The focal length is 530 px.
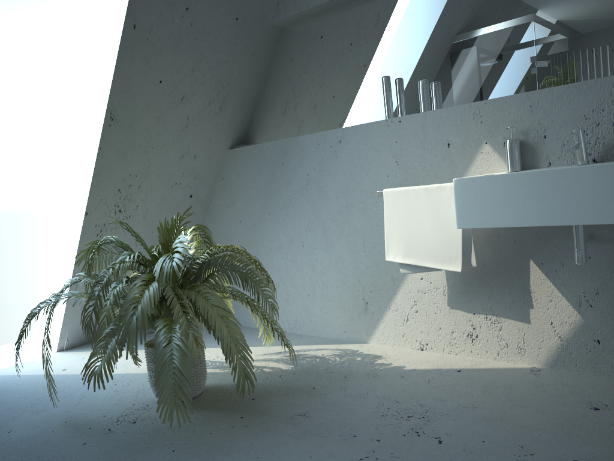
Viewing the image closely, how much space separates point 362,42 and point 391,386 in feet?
5.98

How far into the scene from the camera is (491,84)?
250cm

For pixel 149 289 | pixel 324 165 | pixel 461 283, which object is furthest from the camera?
pixel 324 165

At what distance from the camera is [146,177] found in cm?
323

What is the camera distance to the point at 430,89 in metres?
2.71

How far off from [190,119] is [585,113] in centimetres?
212

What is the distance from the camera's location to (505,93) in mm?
2468

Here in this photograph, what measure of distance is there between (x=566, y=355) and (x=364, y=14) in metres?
1.99

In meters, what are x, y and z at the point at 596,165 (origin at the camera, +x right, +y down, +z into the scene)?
(0.98, -0.22, 1.80)

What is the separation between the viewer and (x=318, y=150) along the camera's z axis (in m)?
3.08

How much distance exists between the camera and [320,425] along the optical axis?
2068mm

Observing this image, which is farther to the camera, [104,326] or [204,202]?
[204,202]

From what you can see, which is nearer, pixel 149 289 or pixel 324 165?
pixel 149 289

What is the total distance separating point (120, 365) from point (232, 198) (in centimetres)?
127

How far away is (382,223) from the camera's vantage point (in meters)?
2.86

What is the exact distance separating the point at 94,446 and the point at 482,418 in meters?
1.51

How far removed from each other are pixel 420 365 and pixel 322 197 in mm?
1097

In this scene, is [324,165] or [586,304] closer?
[586,304]

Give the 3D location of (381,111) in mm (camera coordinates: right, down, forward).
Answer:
(406, -652, 2914)

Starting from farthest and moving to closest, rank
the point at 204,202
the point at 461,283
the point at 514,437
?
the point at 204,202 → the point at 461,283 → the point at 514,437

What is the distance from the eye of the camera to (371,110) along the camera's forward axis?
2951mm

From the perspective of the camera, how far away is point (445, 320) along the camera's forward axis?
270cm

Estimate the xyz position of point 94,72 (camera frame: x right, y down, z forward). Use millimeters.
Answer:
(-1116, -827, 2793)
